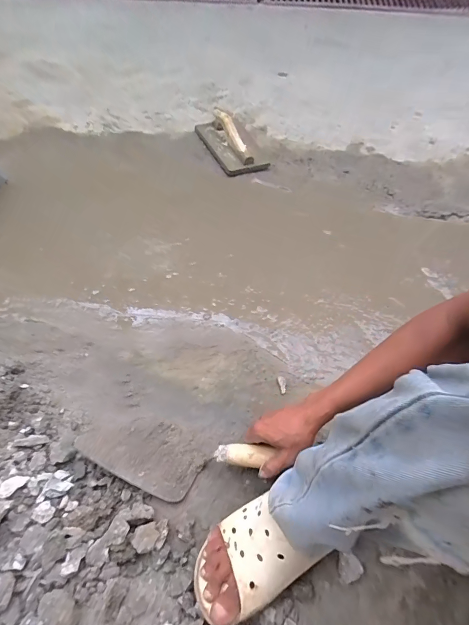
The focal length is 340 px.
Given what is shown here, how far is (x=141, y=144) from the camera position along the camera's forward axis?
1125 mm

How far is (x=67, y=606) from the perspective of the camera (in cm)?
43.3

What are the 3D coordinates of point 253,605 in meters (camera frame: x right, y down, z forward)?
(0.023, 0.362, 0.423)

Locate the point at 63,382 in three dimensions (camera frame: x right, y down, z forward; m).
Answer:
(-0.319, 0.130, 0.640)

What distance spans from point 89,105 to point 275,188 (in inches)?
33.46

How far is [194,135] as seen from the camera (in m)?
1.196

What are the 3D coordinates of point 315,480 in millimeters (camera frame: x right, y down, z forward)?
(68, 140, 286)

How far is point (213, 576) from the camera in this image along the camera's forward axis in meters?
0.449

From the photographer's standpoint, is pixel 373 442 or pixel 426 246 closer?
pixel 373 442

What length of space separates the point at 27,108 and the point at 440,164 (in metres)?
1.475

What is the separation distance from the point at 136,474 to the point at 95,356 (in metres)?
0.252

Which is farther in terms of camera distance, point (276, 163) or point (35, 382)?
point (276, 163)

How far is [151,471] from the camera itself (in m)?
0.528

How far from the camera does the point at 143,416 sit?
608 mm

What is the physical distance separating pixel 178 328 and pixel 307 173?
2.196ft

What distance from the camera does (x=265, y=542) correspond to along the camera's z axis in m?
0.437

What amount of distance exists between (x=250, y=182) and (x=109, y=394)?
73.7 cm

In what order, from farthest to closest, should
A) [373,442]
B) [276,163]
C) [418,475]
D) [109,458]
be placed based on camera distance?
1. [276,163]
2. [109,458]
3. [373,442]
4. [418,475]

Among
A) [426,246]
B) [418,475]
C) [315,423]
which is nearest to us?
[418,475]

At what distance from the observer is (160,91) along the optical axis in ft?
4.406

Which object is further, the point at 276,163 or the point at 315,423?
the point at 276,163

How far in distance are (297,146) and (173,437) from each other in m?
1.059

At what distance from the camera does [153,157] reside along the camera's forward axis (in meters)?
1.087
